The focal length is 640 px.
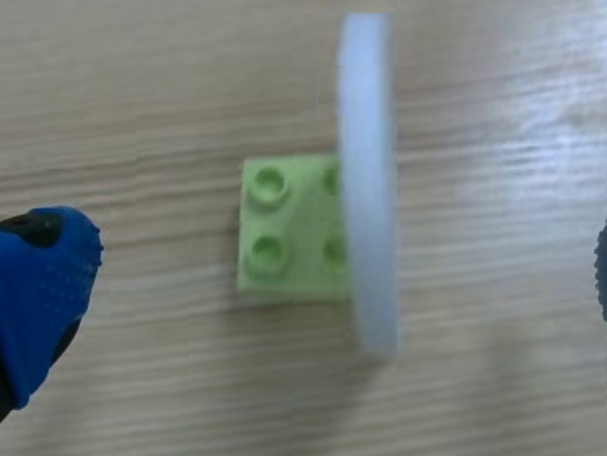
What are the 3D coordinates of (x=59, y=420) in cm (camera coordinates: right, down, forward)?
(-6.6, 5.2, 17.2)

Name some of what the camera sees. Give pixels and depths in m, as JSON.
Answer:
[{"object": "green brick", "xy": [290, 228], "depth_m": 0.160}]

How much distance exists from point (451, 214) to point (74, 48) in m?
0.128

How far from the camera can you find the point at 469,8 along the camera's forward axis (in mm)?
188

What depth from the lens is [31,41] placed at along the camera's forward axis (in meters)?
0.203

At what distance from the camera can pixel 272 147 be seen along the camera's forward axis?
185 mm

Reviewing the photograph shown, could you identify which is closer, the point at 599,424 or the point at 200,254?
the point at 599,424

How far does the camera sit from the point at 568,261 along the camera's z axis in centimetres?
16.7

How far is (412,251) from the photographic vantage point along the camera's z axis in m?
0.173

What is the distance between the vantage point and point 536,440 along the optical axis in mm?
158

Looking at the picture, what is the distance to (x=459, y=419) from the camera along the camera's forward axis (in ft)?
0.530

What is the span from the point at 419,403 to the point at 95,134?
0.398 ft

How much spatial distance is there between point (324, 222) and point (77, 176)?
0.080m

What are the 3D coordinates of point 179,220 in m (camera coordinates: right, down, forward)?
(-0.035, -0.002, 0.182)

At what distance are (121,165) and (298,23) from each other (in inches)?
2.71

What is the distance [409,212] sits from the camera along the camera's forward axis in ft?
0.576

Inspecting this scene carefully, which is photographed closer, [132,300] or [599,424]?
[599,424]
